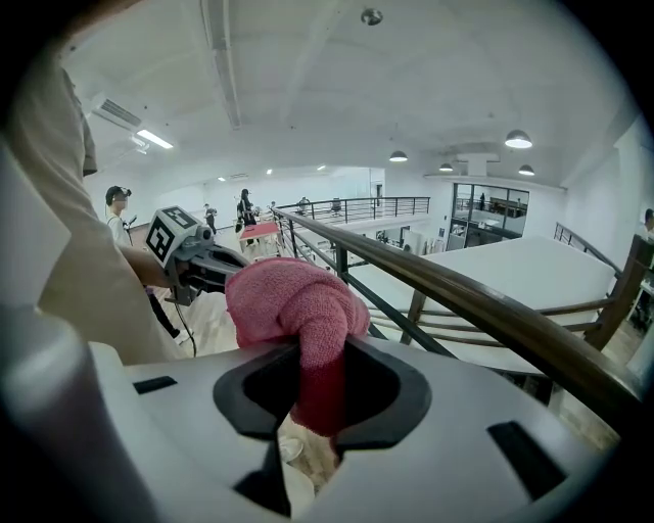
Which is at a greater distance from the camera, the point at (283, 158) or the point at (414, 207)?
Of the point at (283, 158) and the point at (414, 207), the more remote from the camera is the point at (414, 207).
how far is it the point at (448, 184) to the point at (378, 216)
The segment joining the point at (448, 184) and the point at (378, 216) has a length of 4.00 meters.
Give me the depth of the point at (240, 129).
The point at (240, 129) lies at roughly 2.99 meters from the camera.
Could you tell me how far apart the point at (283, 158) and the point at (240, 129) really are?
Between the point at (283, 158) and the point at (240, 129), the distance is 1.47 meters.
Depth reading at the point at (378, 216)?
The point at (378, 216) lies at roughly 6.46 meters from the camera.
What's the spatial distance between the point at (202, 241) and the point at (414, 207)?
The estimated distance from the point at (414, 207) to the point at (202, 241) is 8.18 meters.
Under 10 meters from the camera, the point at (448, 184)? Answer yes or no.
yes
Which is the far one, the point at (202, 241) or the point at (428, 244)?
From the camera's viewpoint, the farther of the point at (202, 241) and the point at (428, 244) is the point at (428, 244).
